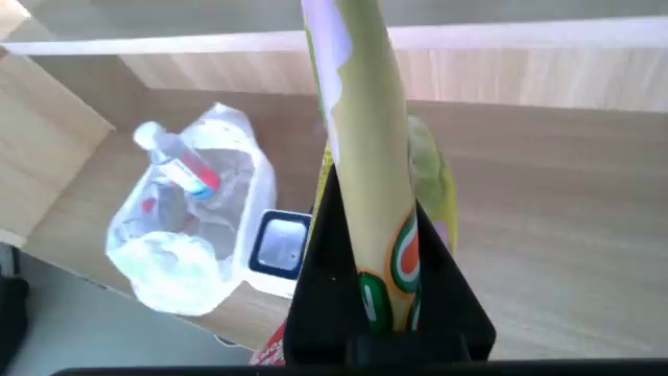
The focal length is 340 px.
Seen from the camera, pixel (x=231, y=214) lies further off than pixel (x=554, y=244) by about 157 mm.
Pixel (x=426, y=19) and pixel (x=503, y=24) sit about 69 mm from each other.
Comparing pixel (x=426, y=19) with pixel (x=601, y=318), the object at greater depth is pixel (x=601, y=318).
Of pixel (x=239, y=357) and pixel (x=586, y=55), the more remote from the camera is pixel (x=239, y=357).
